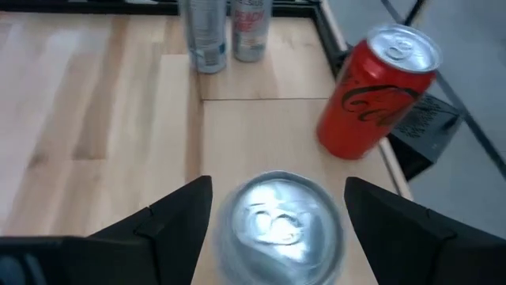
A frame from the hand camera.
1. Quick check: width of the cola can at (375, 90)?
6.4 cm
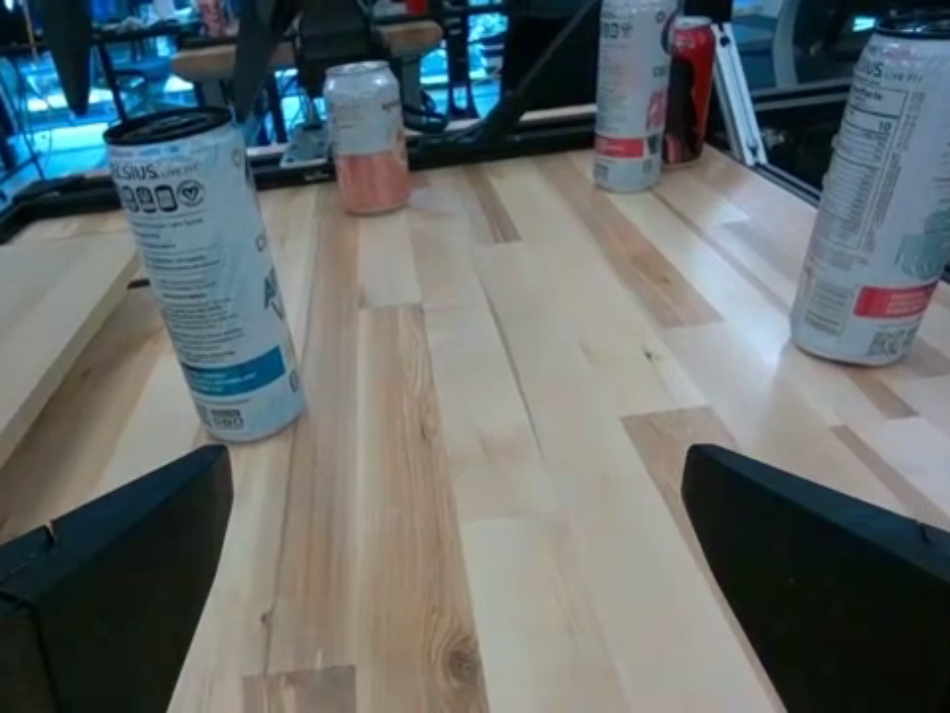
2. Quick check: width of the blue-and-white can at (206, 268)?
5.3 cm
